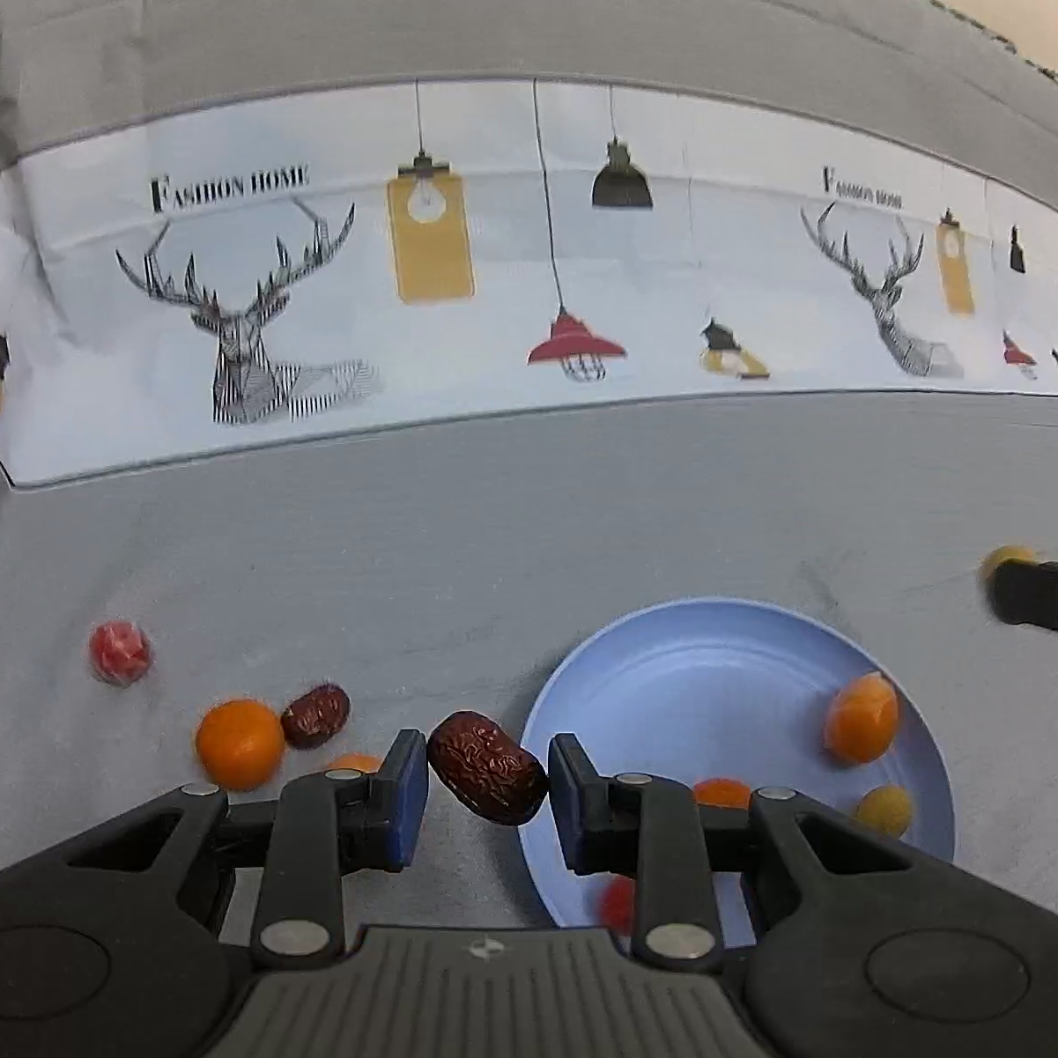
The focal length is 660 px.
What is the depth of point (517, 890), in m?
0.23
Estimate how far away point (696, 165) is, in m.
0.48
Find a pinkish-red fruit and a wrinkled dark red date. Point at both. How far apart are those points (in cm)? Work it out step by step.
Pinkish-red fruit: pixel (120, 650), depth ≈ 26.9 cm
Wrinkled dark red date: pixel (487, 778), depth ≈ 14.4 cm
Offset across the image ≈ 17.3 cm
Depth offset = 26.9 - 14.4 = 12.5 cm
Distance = sqrt(offset across the image^2 + depth offset^2) = sqrt(17.3^2 + 12.5^2) = 21.3 cm
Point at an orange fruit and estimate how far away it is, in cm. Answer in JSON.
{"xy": [861, 728], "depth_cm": 25.4}
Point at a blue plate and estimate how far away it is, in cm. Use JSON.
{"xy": [697, 635], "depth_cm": 30.3}
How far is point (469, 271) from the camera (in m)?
0.48
